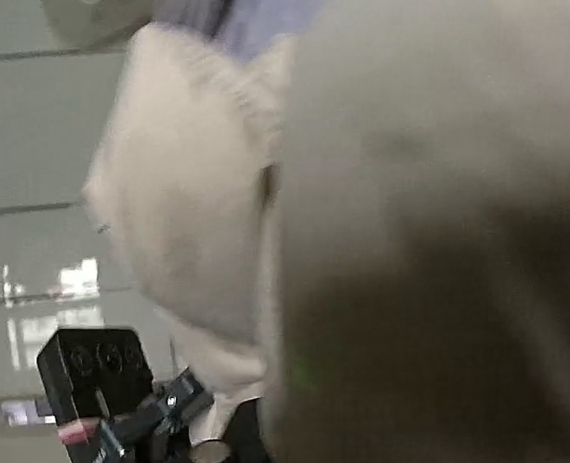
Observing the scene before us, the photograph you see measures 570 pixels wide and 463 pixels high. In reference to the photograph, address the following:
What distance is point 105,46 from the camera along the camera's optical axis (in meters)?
2.130

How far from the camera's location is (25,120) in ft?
6.548

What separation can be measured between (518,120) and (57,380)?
0.213m

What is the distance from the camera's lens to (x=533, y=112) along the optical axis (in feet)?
0.183

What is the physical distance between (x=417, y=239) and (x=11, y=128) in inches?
92.84

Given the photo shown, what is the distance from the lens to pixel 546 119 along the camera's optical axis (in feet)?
0.181

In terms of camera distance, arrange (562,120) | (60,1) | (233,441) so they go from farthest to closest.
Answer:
1. (60,1)
2. (233,441)
3. (562,120)

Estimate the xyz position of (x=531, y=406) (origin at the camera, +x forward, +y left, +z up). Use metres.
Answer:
(0.059, -0.033, -0.025)

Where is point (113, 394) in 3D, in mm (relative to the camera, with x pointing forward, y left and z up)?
(221, 87, -78)

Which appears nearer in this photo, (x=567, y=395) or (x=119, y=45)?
(x=567, y=395)

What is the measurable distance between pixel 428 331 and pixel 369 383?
0.011 metres

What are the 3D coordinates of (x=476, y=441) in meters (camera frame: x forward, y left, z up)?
(0.061, -0.026, -0.030)

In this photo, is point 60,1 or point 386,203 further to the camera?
point 60,1

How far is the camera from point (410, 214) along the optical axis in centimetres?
6.4

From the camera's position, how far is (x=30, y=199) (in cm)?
196.8

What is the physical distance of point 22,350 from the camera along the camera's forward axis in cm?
189.7

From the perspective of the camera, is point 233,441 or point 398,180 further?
point 233,441

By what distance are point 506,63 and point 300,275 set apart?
0.138 feet

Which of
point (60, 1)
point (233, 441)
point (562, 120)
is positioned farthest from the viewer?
point (60, 1)

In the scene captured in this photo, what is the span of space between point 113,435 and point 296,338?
172 mm

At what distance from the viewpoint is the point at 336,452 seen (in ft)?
0.224

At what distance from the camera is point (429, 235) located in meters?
0.062
